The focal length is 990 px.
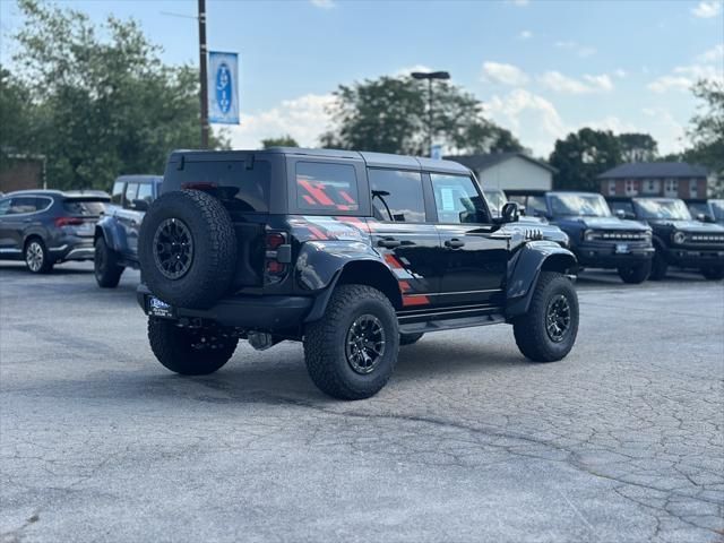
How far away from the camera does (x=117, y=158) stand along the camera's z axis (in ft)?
143

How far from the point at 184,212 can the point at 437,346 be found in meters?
4.03

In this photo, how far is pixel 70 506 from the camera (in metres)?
4.92

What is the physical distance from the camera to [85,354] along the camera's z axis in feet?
32.0

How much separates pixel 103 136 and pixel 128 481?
41.0 m

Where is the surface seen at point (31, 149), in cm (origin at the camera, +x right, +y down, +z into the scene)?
(-1591, -585, 4750)

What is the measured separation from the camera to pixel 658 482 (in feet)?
17.7

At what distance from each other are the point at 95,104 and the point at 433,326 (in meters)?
39.2

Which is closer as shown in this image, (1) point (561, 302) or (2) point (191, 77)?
(1) point (561, 302)

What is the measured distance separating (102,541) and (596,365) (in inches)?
233

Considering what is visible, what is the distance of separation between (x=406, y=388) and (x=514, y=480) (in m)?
2.74

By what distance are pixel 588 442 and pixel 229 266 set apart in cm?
285

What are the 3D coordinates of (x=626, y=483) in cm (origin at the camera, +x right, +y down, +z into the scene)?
(143, 115, 536)

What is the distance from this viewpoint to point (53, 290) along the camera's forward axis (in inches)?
635

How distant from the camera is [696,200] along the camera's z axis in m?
24.7

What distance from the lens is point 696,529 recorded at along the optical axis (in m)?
4.64

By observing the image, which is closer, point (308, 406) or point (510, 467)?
point (510, 467)

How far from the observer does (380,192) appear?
27.1 ft

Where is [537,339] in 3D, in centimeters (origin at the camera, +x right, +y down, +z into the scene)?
(166, 64, 930)

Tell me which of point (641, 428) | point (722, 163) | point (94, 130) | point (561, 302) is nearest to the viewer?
point (641, 428)

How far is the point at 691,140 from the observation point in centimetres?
6069

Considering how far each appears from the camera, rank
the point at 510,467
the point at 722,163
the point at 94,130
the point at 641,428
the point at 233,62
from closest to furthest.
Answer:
the point at 510,467 < the point at 641,428 < the point at 233,62 < the point at 94,130 < the point at 722,163

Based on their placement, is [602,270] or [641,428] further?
[602,270]
